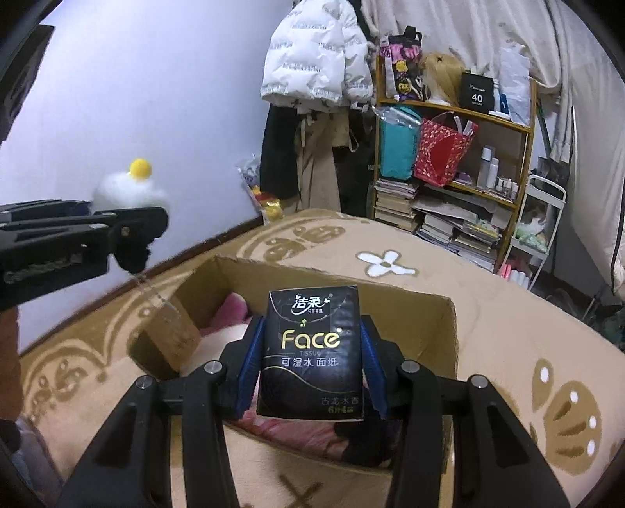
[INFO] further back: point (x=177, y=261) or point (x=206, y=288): point (x=177, y=261)
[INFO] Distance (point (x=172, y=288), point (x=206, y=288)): 19.4 centimeters
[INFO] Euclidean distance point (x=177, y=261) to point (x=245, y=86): 97.2 centimeters
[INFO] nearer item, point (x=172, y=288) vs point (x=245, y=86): point (x=172, y=288)
